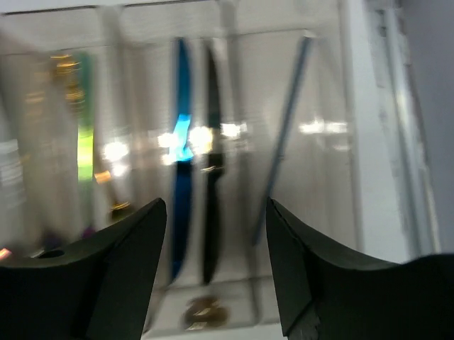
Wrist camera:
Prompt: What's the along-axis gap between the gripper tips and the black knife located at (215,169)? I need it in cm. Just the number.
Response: 8.3

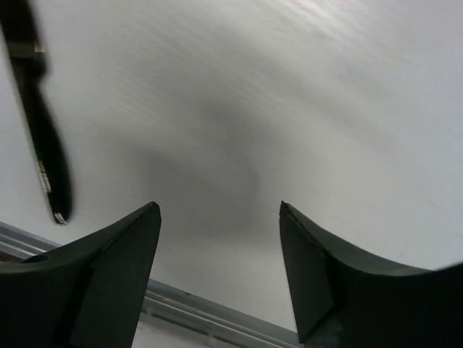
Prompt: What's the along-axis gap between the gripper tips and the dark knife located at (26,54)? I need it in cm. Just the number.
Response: 6.2

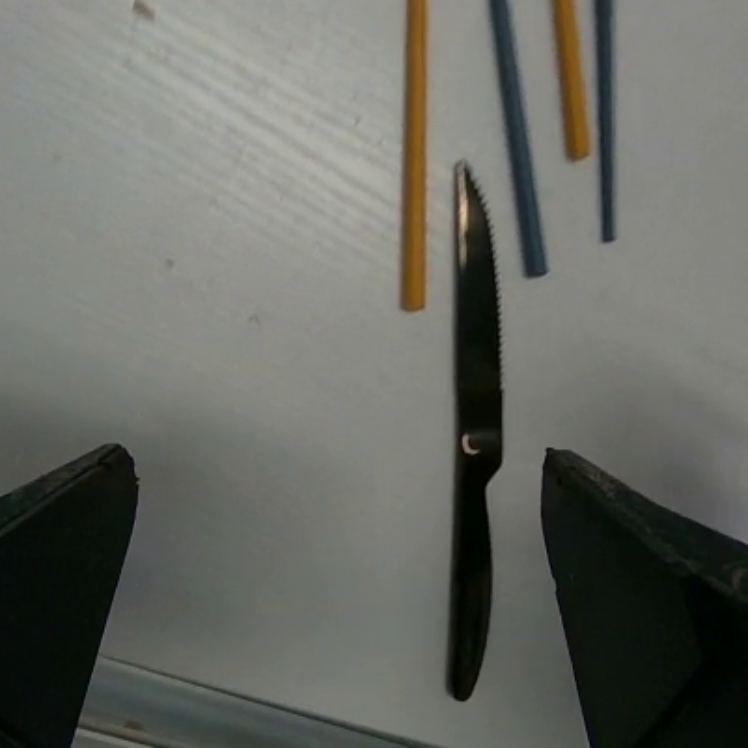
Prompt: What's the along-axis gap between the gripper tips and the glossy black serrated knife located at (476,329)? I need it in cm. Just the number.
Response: 11.3

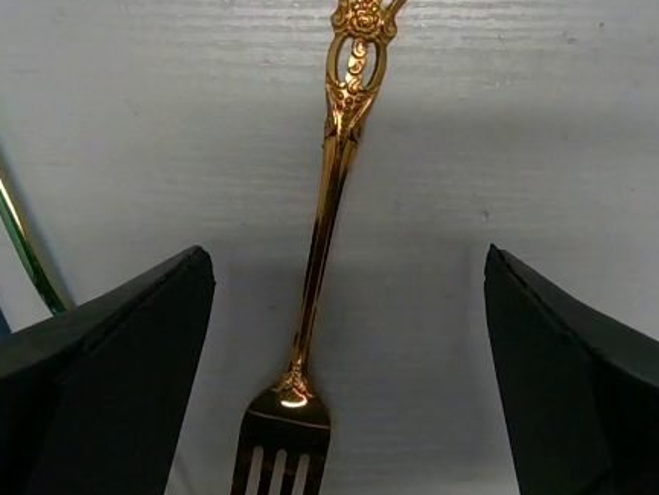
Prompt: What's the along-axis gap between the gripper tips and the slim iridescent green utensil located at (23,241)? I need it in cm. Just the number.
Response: 1.2

